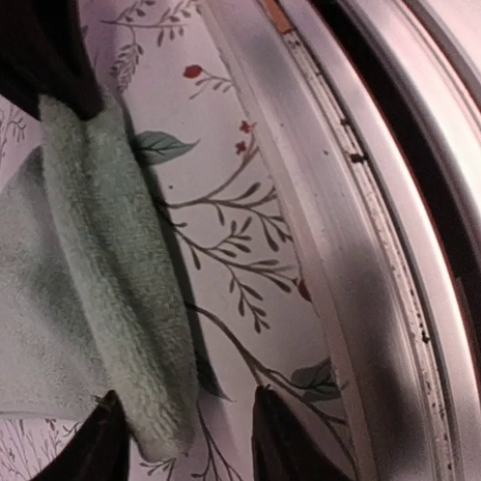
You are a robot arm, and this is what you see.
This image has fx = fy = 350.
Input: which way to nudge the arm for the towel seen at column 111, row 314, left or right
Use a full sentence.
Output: To line up with the towel seen at column 111, row 314, the gripper must shift left.
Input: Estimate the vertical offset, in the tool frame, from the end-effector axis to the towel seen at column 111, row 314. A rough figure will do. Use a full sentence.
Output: To line the gripper up with the towel seen at column 111, row 314 in its own frame, it must move 2 cm up.
